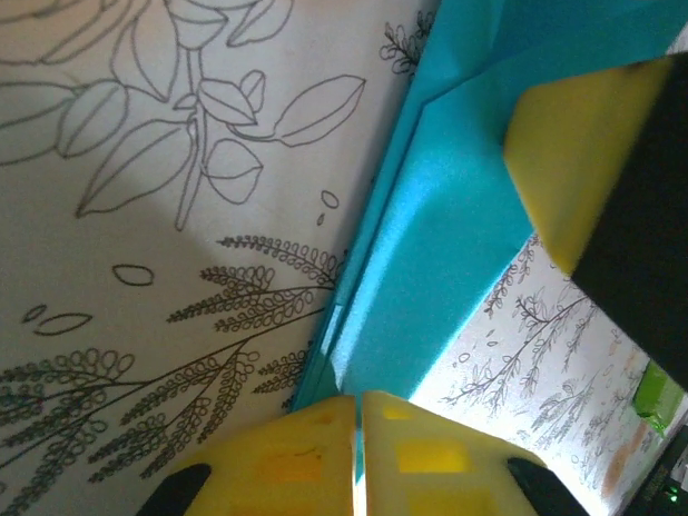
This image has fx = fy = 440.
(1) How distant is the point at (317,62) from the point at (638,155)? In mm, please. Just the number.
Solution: 51
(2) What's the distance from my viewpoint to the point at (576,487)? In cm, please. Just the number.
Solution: 22.7
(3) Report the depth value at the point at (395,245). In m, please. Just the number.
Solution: 0.090
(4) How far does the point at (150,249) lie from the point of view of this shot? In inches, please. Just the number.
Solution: 2.4
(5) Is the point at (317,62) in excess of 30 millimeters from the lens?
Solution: Yes
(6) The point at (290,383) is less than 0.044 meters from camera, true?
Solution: No
